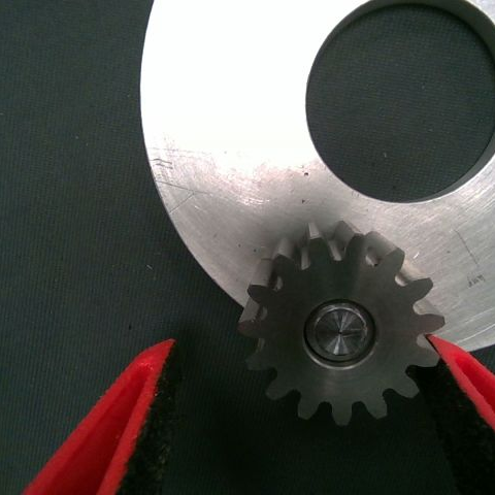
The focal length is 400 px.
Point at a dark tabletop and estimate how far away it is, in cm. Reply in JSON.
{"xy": [35, 207], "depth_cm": 12.0}
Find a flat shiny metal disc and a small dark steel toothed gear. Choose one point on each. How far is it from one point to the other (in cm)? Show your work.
Flat shiny metal disc: pixel (239, 165), depth: about 10.7 cm
Small dark steel toothed gear: pixel (340, 331), depth: about 8.1 cm
Gap in the image plane: about 4.5 cm
Depth gap = 10.7 - 8.1 = 2.6 cm
Total distance = sqrt(gap in the image plane^2 + depth gap^2) = sqrt(4.5^2 + 2.6^2) = 5.2 cm
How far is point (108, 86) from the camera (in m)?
0.111
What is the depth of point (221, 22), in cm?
10.0
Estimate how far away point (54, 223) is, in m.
0.120
